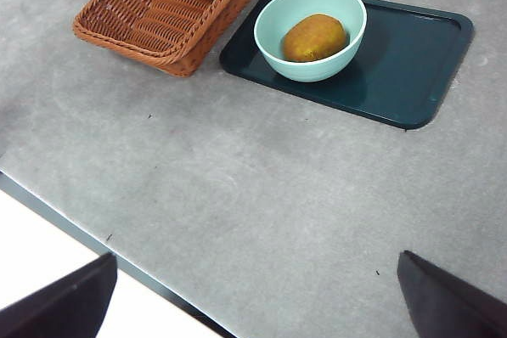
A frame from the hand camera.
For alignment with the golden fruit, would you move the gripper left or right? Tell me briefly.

I'm going with right.

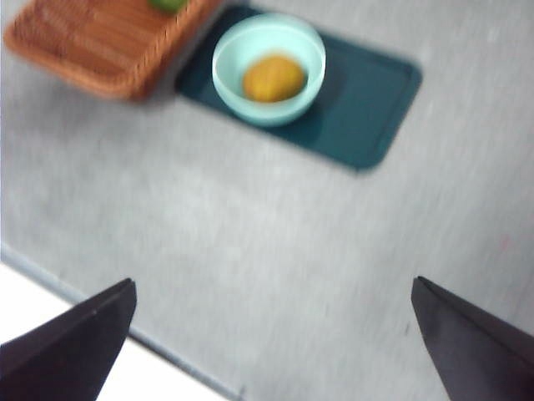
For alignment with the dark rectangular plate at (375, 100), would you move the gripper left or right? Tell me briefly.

I'm going with right.

